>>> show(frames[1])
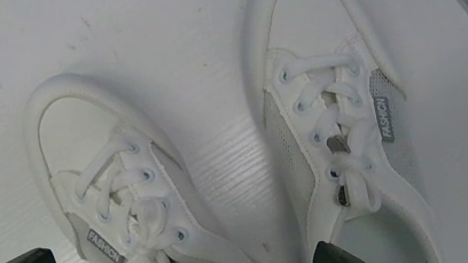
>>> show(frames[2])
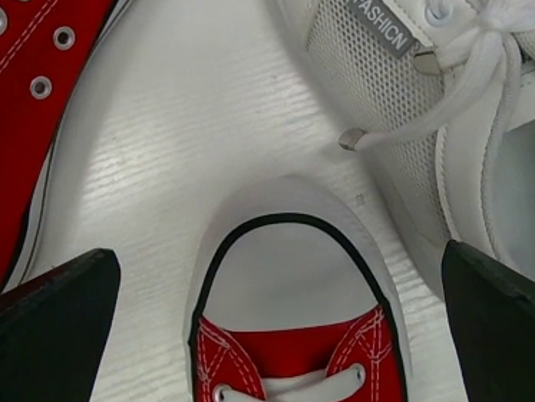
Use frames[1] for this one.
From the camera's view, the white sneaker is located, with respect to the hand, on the left.
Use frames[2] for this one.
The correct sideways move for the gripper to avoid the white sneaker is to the left.
